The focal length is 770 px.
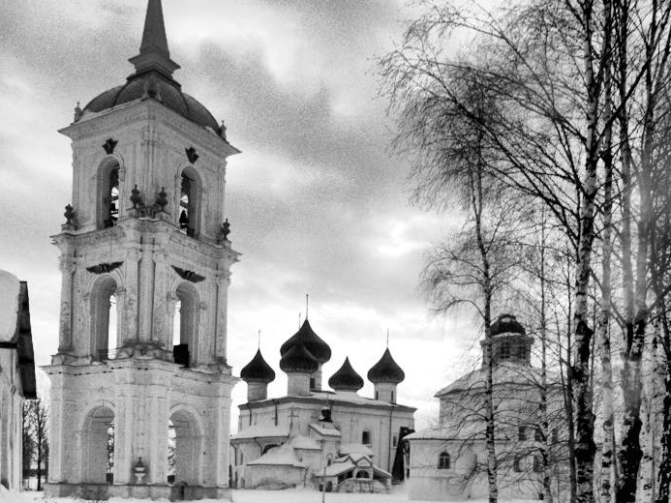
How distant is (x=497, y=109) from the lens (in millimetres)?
10840

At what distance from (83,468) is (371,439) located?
44547 mm

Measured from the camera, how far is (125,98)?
36709 millimetres

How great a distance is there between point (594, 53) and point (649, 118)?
4.35 ft

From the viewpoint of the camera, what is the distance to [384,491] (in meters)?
63.7

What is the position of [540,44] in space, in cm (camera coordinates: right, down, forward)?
(289, -291, 1085)

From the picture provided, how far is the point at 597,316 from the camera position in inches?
536

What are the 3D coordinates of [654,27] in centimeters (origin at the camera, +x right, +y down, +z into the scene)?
(425, -299, 1029)

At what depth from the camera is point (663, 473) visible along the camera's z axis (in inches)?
625

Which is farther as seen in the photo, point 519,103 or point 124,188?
point 124,188

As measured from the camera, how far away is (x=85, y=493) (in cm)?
3282

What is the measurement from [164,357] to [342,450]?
38.1m

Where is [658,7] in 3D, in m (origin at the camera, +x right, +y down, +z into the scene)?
(4.42, -3.34, 10.52)

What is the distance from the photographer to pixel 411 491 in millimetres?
51431

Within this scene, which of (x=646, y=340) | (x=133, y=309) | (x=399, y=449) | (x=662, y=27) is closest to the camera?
(x=662, y=27)

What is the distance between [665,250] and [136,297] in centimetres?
2656

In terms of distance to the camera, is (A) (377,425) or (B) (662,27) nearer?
(B) (662,27)

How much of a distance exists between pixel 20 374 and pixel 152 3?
2295cm

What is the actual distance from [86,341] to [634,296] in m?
29.3

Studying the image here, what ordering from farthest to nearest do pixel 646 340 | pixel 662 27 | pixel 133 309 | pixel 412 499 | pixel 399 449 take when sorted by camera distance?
pixel 399 449 > pixel 412 499 > pixel 133 309 > pixel 646 340 > pixel 662 27

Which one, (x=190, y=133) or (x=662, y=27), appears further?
(x=190, y=133)

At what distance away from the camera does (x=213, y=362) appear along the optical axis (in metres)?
37.3

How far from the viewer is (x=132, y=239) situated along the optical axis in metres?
34.1
